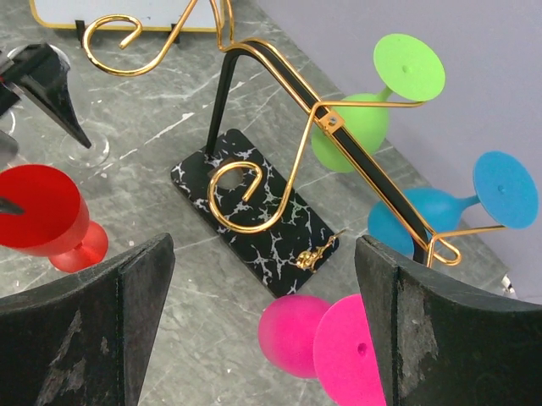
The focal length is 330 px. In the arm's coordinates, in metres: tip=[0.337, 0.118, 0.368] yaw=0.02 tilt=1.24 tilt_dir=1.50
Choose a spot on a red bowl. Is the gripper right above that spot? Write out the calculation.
Red bowl: pixel (52, 227)
Spot straight below the gripper: (211, 295)
Offset right in the image ≈ -0.163 m
Offset up in the image ≈ 0.046 m
Image right, in the arm's axes = (cos(yaw), sin(yaw)) = (cos(0.02), sin(0.02)) = (1.000, 0.020)
Image up, in the arm's axes = (-sin(yaw), cos(yaw)) = (-0.020, 1.000)
Move = offset right × image right + offset up × image up = -0.163 × (1.000, 0.020) + 0.046 × (-0.020, 1.000) = (-0.164, 0.043) m
Goal = tip + move = (0.337, 0.118) + (-0.164, 0.043) = (0.173, 0.161) m
Distance to move = √((-0.164)² + 0.043²) = 0.170 m
Lined up (within 0.02 m)? 0.170 ≥ 0.02, so no
